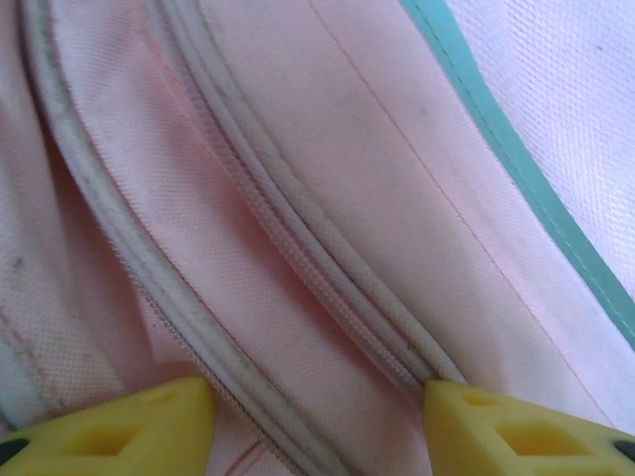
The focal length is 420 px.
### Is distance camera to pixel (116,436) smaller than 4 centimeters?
no

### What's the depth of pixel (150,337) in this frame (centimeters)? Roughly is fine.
The depth is 9 centimeters.

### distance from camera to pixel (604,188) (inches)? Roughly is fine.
I'd say 4 inches.

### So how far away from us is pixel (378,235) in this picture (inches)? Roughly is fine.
4 inches.

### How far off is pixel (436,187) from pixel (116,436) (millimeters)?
The distance is about 82 millimeters.

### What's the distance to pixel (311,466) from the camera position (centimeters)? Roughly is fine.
About 9 centimeters.

